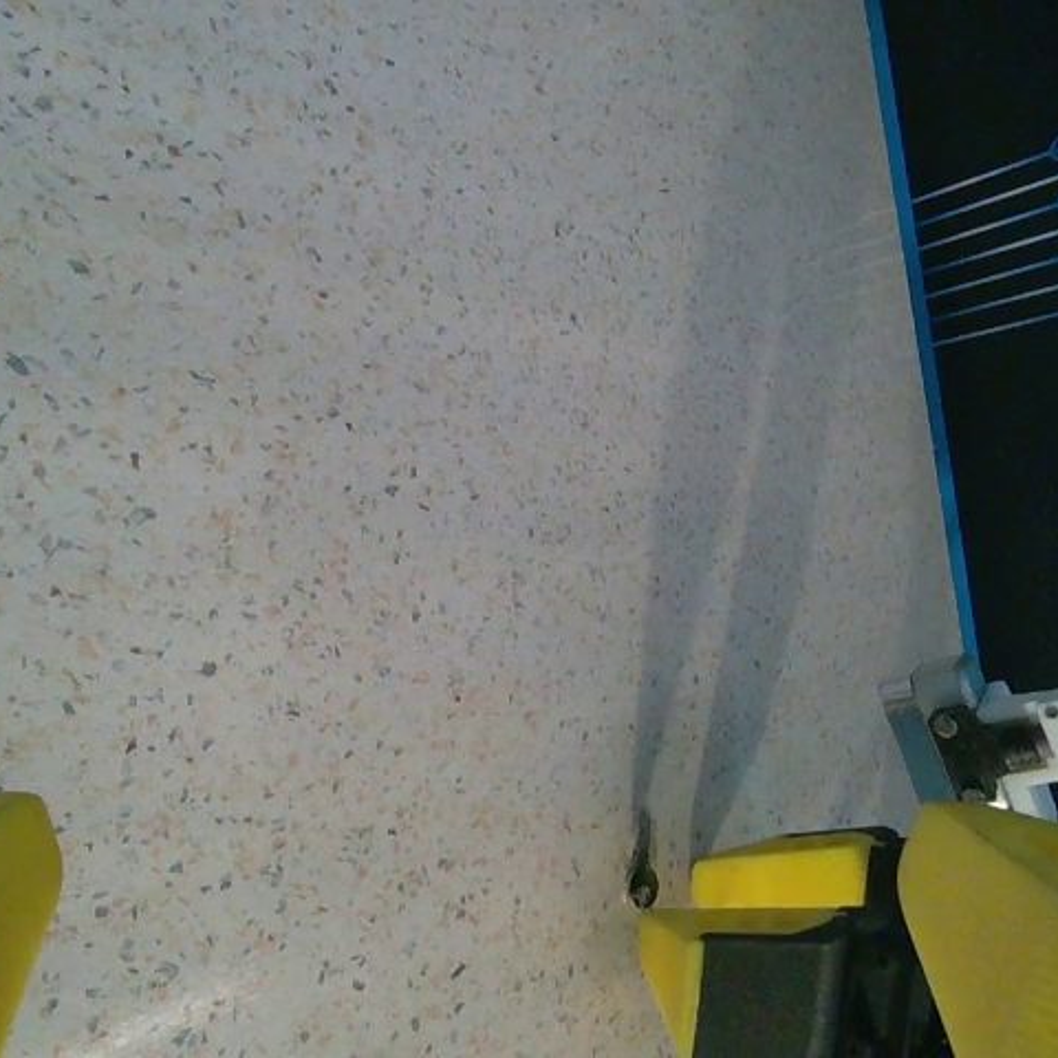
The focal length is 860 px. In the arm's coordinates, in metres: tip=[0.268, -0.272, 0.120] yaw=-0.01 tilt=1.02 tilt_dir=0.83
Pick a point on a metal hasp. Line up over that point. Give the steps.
Metal hasp: at (986, 743)
Where the gripper would land: (73, 783)
Offset right in the image ≈ 0.184 m
Offset up in the image ≈ 0.006 m
Image right, in the arm's axes = (cos(yaw), sin(yaw)) = (cos(-0.01), sin(-0.01)) = (1.000, -0.010)
Image up, in the arm's axes = (-sin(yaw), cos(yaw)) = (0.010, 1.000)
Move = offset right × image right + offset up × image up = 0.184 × (1.000, -0.010) + 0.006 × (0.010, 1.000) = (0.184, 0.004) m
Goal = tip + move = (0.268, -0.272) + (0.184, 0.004) = (0.452, -0.268) m
Length of the move = √(0.184² + 0.004²) = 0.184 m
Already lined up (within 0.02 m)? 0.184 ≥ 0.02, so no
